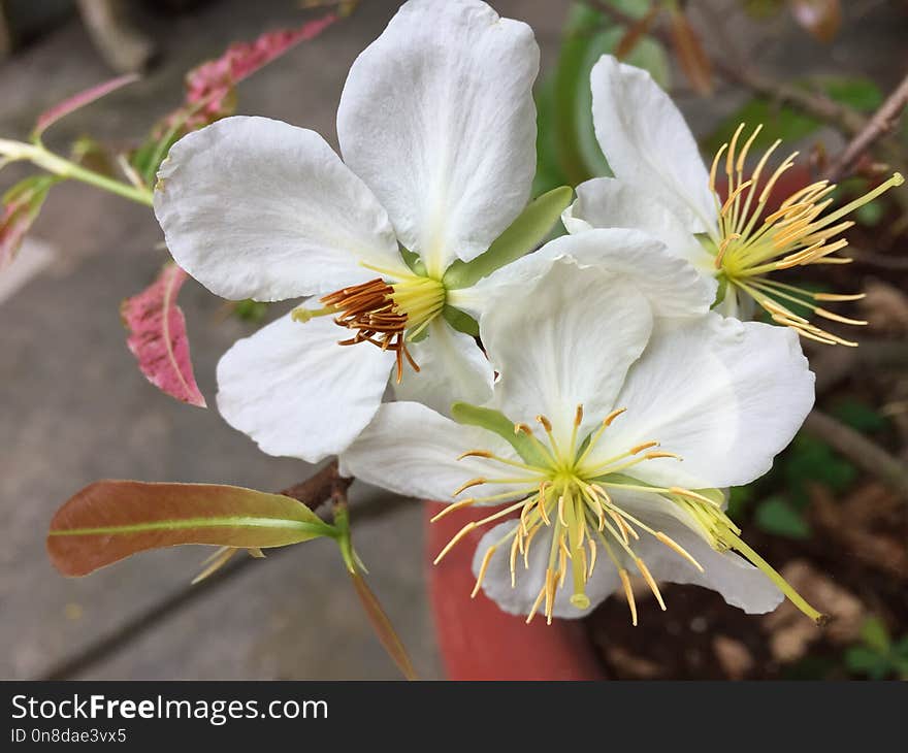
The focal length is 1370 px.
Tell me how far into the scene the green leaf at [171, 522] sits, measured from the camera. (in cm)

13.4 cm

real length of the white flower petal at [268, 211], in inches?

1.0 in

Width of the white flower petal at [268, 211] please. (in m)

0.017 m

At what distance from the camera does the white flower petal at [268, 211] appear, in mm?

134 mm

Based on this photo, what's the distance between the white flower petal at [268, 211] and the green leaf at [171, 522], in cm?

3.2 cm

